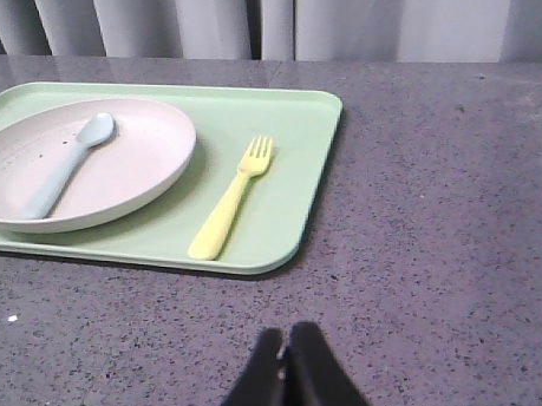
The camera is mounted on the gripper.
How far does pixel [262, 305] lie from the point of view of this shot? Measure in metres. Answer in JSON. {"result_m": 0.371}
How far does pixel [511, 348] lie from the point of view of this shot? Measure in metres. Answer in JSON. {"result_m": 0.326}
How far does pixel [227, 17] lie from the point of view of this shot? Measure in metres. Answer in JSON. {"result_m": 0.688}
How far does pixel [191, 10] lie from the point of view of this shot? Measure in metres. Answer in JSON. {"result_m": 0.697}
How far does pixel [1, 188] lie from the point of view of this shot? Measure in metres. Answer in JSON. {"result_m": 0.498}
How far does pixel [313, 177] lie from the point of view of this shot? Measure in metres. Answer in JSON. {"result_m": 0.477}
